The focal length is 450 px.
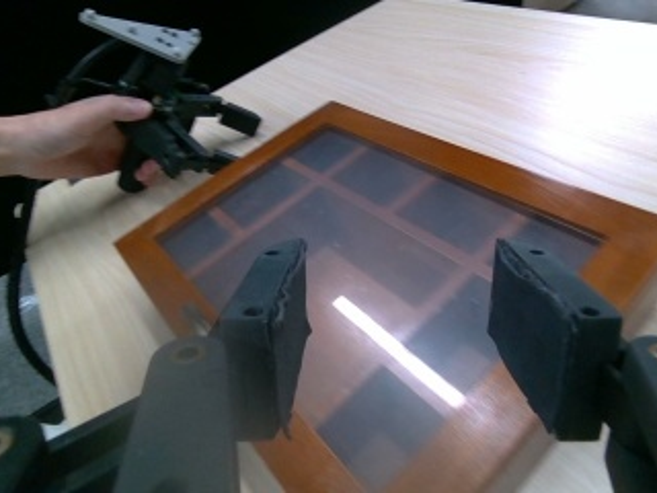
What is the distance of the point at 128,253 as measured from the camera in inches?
11.72

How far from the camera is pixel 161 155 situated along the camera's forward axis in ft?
1.26

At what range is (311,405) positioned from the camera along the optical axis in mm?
186

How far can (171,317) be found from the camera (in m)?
0.25

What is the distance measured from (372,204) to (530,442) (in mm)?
155

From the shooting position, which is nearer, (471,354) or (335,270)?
(471,354)

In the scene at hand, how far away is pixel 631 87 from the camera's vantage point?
1.187 ft

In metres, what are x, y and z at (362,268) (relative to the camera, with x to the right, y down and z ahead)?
(0.018, 0.011, 0.235)

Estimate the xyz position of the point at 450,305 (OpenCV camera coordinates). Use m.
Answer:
(0.057, 0.027, 0.202)

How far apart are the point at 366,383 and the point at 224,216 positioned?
6.38 inches

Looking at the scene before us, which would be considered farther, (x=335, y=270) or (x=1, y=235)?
(x=1, y=235)

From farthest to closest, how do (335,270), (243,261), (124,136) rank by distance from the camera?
(124,136)
(243,261)
(335,270)

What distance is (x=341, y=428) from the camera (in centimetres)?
17.5

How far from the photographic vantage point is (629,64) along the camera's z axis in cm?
38.4

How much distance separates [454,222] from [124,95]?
0.974 ft

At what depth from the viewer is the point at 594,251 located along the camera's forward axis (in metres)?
0.19

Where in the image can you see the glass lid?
[378,206]

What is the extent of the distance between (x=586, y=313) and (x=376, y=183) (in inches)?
8.57
